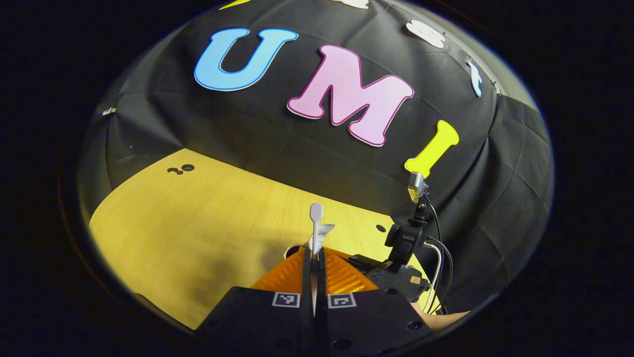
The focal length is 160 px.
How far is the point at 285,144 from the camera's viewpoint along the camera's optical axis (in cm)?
51.7

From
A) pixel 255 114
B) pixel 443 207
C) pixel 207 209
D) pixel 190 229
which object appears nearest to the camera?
pixel 190 229

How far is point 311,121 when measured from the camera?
1.530 ft

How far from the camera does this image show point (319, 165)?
568mm

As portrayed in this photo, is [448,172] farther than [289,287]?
Yes

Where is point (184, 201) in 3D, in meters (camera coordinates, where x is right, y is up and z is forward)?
(-0.373, -0.059, 0.334)

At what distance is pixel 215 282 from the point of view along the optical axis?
0.202 meters

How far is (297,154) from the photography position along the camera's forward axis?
54.2 cm

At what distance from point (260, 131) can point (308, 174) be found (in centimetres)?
24.7

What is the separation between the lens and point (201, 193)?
15.56 inches

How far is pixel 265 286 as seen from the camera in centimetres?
7.4

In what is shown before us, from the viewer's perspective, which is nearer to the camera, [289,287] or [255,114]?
[289,287]

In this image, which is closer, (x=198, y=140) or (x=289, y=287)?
(x=289, y=287)

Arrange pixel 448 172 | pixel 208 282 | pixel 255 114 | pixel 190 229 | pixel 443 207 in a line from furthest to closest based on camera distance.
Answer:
pixel 443 207 → pixel 448 172 → pixel 255 114 → pixel 190 229 → pixel 208 282

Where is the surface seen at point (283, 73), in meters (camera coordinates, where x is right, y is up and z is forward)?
(-0.100, 0.375, 0.360)

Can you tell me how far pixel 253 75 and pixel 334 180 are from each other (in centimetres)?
51.8

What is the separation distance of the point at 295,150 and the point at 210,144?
0.351 m

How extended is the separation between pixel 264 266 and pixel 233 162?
460mm

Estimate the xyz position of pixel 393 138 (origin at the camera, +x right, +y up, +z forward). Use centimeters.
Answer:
(27.6, 18.3, 49.8)

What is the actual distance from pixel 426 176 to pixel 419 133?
0.758 feet

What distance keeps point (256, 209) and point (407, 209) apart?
0.722m

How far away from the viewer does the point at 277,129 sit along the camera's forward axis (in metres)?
0.480

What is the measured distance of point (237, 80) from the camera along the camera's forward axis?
351mm
